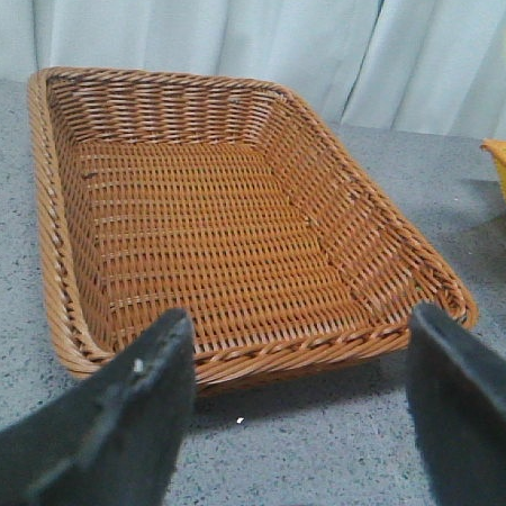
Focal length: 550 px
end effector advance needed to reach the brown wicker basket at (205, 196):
0.34 meters
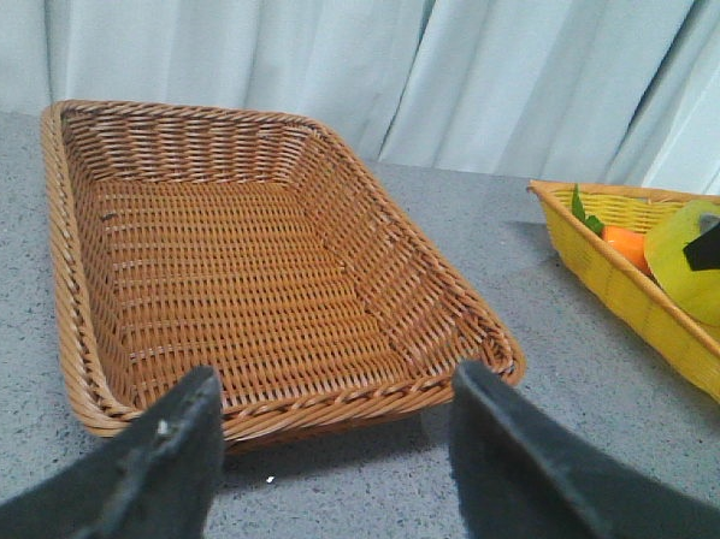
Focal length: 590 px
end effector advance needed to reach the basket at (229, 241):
0.33 meters
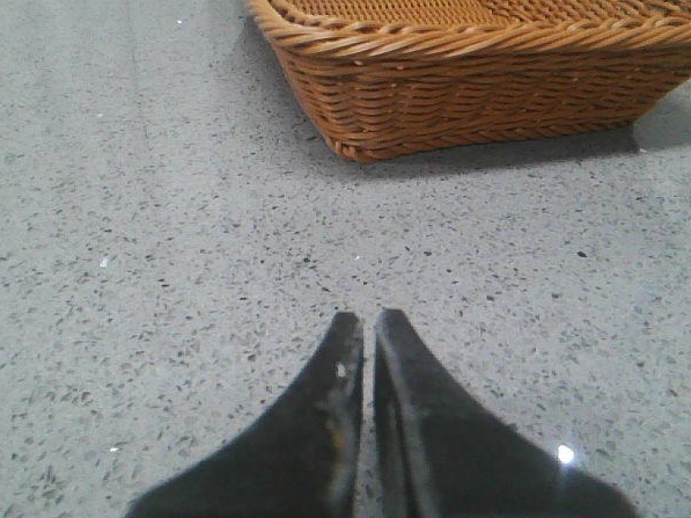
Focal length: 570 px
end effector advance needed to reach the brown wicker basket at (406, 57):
0.11 meters
